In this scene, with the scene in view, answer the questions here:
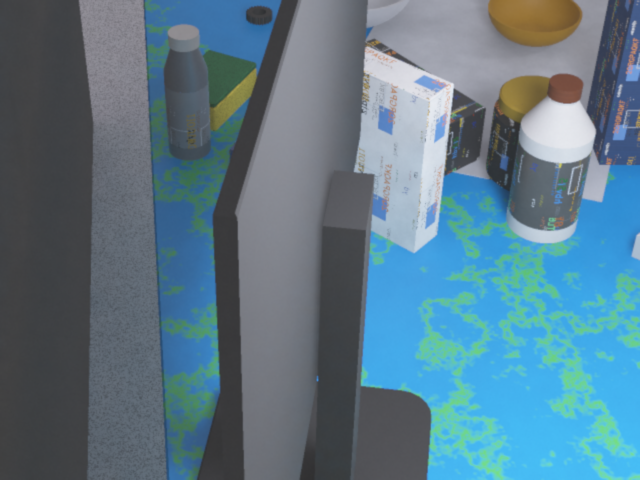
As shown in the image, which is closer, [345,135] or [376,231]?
[345,135]

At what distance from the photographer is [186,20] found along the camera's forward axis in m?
1.422

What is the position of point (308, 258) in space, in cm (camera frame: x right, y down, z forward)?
(-0.6, 1.0, 61.9)

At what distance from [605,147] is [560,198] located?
14.8 cm

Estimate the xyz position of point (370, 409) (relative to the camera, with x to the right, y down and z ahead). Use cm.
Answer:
(4.0, 13.4, 92.7)

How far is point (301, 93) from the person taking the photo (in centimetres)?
50.8

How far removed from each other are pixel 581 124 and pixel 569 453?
0.990 ft

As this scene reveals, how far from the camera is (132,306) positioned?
194.2 cm

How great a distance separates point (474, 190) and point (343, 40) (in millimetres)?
488

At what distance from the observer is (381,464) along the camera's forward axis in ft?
2.901

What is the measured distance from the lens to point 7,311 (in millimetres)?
1007

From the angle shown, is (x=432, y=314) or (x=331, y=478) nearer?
(x=331, y=478)

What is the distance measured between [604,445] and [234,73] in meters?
0.577

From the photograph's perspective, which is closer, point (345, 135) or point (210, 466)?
point (345, 135)

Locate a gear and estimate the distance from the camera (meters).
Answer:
(259, 15), 1.416 meters

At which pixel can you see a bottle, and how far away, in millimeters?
[186,95], 1148 millimeters

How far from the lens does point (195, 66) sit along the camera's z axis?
1137 millimetres

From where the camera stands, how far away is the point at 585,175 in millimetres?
1078

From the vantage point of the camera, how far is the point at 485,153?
3.998ft
